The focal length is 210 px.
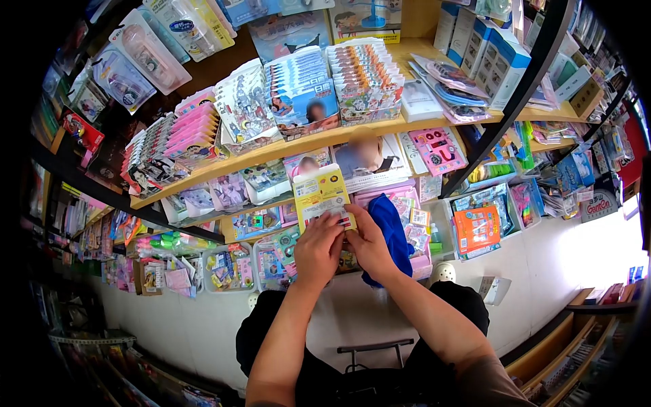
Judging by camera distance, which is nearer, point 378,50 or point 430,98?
point 378,50

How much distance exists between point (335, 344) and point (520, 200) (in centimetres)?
103.3

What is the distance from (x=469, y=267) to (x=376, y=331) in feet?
1.599

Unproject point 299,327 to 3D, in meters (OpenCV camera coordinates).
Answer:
(-0.062, 0.198, 0.291)

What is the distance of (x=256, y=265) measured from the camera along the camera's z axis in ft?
2.511

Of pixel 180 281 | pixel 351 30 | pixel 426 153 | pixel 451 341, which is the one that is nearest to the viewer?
pixel 451 341

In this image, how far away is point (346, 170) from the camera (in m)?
0.462

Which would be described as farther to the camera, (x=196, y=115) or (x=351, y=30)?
(x=351, y=30)

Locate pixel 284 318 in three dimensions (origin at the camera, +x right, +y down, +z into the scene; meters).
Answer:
(-0.087, 0.184, 0.292)

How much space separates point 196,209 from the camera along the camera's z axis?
0.505 m

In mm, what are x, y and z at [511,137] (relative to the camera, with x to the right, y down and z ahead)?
(508, -195, 431)

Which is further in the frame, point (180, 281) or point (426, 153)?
point (180, 281)

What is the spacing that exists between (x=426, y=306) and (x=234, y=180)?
1.575 feet

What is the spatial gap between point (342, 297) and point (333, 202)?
501 millimetres

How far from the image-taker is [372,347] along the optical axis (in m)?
0.676

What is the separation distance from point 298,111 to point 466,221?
68.7 cm

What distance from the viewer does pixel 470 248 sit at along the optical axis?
65.2cm

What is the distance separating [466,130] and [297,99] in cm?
50.8

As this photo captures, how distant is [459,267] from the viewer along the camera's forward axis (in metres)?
0.771

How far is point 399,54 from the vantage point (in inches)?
14.20

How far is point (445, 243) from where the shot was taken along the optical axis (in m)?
0.768

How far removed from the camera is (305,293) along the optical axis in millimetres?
308

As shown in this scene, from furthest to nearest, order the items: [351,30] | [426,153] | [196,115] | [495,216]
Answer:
[495,216]
[426,153]
[351,30]
[196,115]
